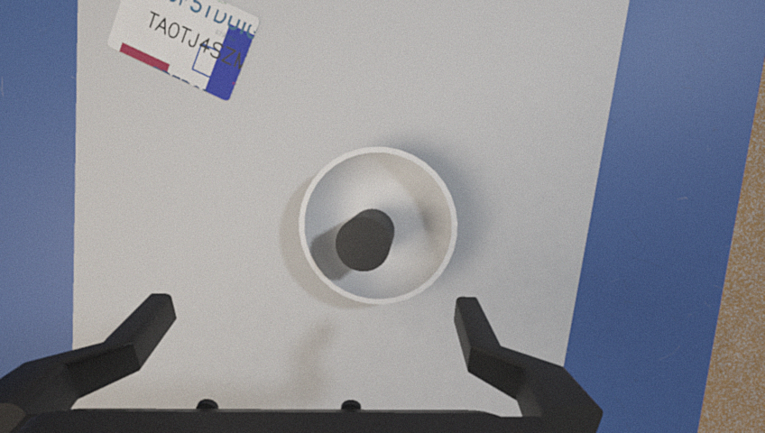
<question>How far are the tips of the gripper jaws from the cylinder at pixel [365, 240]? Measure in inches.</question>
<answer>2.3 inches</answer>
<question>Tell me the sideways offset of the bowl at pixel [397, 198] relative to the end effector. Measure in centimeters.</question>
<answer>right: 3.6 centimeters</answer>
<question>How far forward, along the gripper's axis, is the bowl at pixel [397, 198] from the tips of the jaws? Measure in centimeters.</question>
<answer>10.1 centimeters</answer>
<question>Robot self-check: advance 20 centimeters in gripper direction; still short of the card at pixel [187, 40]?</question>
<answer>no</answer>
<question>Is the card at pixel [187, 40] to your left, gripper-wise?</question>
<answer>yes</answer>
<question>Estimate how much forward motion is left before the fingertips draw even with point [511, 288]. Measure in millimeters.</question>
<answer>81 millimeters</answer>
